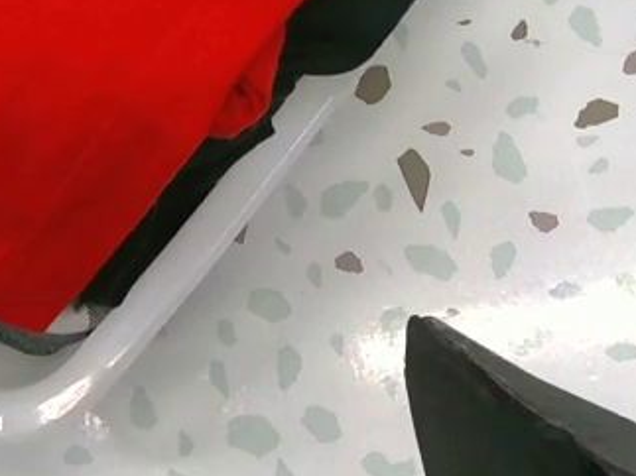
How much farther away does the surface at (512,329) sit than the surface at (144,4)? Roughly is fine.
140mm.
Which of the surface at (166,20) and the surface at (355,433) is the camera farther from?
The surface at (355,433).
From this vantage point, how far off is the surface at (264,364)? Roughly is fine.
302mm.
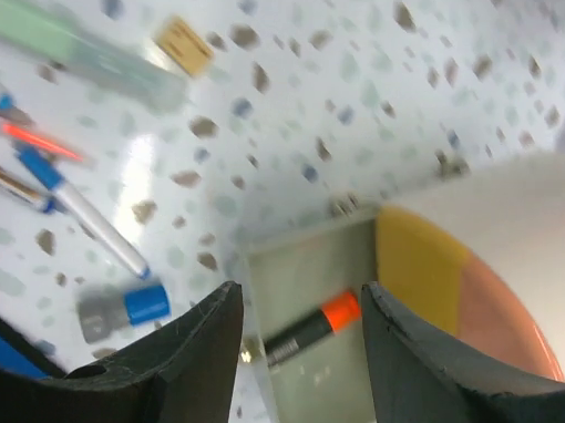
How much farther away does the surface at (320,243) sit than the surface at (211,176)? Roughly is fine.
56mm.
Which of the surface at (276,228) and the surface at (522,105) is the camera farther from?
The surface at (522,105).
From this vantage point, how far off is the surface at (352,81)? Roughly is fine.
365mm.
